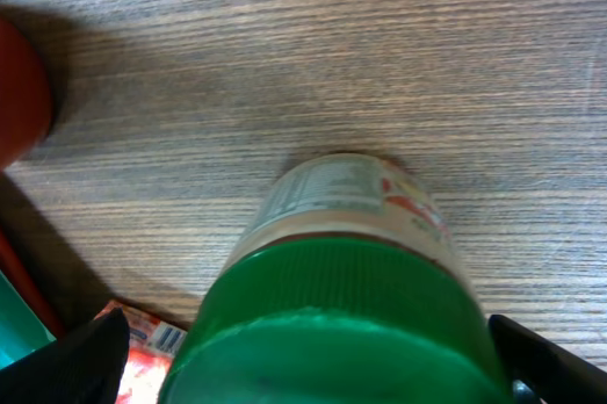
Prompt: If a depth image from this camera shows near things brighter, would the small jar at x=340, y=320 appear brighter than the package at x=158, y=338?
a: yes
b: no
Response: a

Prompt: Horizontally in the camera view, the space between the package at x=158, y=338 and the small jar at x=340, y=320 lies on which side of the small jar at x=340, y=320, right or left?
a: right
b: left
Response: b

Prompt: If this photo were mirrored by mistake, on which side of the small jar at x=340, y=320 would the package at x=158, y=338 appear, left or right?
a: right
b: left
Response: a

